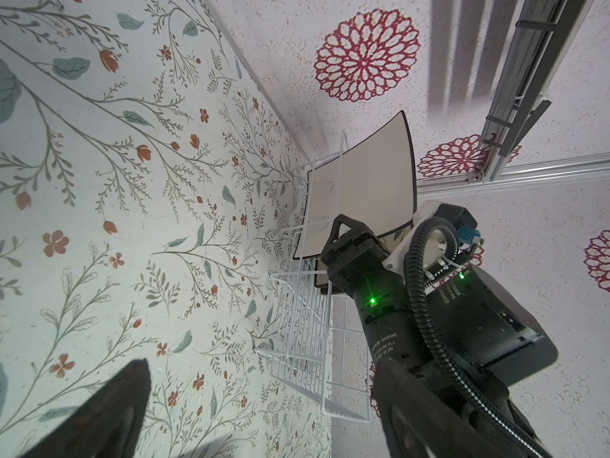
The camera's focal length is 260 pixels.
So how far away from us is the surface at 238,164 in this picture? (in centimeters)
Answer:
Around 36.7 cm.
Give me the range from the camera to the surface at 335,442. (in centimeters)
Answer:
I'd say 73.6 cm.
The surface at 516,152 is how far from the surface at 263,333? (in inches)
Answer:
About 28.5 in.
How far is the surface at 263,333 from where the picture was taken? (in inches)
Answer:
It's roughly 15.9 in from the lens.
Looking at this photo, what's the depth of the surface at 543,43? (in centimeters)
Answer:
About 32.0 cm.
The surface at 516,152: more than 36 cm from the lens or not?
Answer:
Yes.
